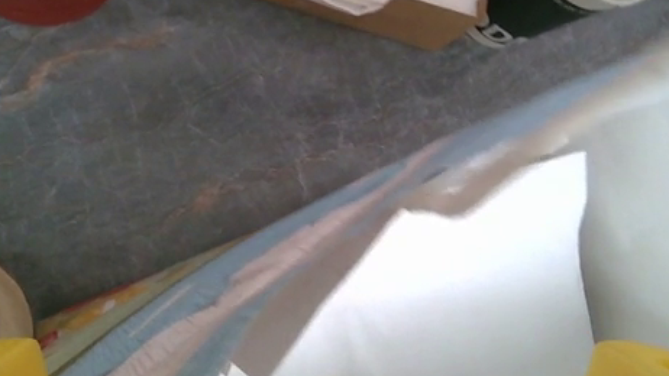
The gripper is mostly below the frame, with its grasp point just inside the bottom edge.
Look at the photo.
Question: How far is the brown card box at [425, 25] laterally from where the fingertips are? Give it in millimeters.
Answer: right 70 mm

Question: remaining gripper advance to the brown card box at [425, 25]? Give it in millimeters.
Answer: 299 mm

